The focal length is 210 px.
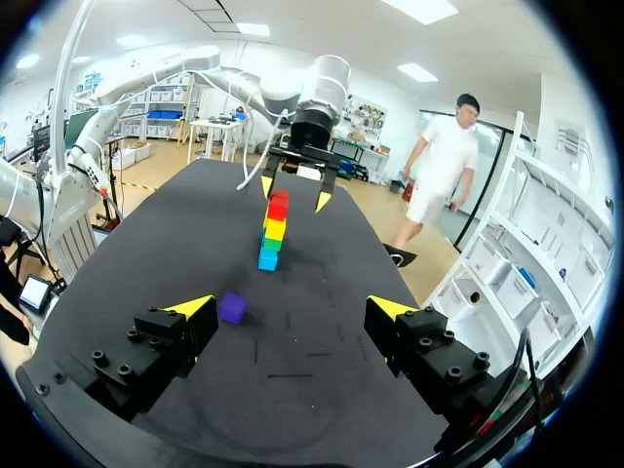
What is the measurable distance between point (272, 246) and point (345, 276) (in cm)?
16.1

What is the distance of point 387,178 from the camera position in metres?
4.84

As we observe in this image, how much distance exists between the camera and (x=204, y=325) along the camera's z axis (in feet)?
0.33

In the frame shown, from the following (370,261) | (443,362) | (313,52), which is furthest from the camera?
(313,52)

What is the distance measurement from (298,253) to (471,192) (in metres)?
3.86

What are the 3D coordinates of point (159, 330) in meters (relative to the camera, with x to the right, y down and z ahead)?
(-0.061, 0.045, 0.066)

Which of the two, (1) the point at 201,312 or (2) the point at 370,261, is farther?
(2) the point at 370,261

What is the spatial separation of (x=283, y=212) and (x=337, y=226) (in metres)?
0.27

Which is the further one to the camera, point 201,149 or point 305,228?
point 201,149

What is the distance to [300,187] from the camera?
77.6 centimetres

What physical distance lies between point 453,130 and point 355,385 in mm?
1646

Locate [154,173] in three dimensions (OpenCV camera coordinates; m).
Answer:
(-2.124, -0.801, 2.414)

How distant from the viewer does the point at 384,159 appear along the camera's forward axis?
4512 mm

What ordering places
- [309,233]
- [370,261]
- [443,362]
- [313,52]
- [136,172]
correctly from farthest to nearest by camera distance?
[313,52]
[136,172]
[309,233]
[370,261]
[443,362]

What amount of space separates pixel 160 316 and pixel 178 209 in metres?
0.45

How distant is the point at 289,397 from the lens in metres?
0.18

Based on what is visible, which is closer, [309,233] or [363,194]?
[309,233]

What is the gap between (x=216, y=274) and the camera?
32.2 centimetres

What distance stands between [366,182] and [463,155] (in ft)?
11.14

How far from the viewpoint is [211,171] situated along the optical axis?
2.323 ft

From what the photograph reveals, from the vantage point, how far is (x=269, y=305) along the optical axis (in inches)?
11.79

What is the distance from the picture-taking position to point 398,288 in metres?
0.41

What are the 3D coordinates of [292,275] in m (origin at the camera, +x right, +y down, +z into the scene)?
(-0.013, 0.087, 0.369)
